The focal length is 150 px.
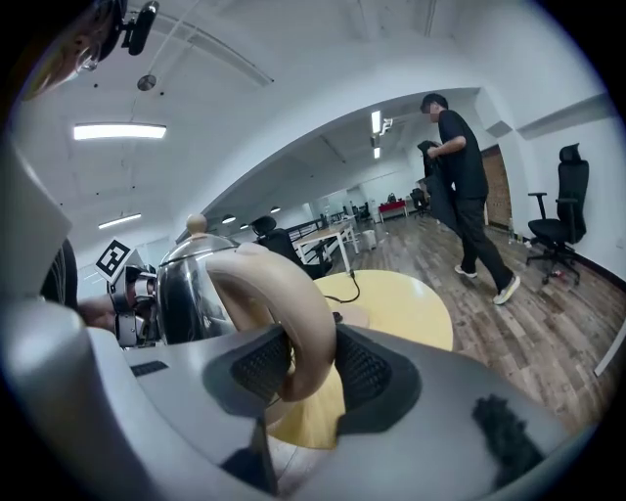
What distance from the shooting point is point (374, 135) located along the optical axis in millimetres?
3327

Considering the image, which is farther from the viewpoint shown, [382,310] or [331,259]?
[331,259]

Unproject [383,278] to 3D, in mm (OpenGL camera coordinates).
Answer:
(259, -105, -518)

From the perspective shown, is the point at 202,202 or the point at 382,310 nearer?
the point at 382,310

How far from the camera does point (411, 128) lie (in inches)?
132.79

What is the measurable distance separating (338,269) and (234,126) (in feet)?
10.722

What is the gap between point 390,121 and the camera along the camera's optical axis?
8.654 feet

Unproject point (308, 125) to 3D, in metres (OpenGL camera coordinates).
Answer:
(-0.078, 1.658, -1.626)

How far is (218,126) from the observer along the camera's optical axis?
2.029 metres

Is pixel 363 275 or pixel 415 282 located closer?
pixel 415 282

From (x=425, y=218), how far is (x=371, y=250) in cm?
282.6

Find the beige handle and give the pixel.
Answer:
(284, 303)

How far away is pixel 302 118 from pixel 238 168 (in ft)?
4.523

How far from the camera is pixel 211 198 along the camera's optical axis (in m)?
2.708

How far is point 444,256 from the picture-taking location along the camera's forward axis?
1.717 metres

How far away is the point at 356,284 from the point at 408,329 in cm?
27.3

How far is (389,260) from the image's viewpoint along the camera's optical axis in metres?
2.295

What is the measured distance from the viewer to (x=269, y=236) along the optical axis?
1.308 m
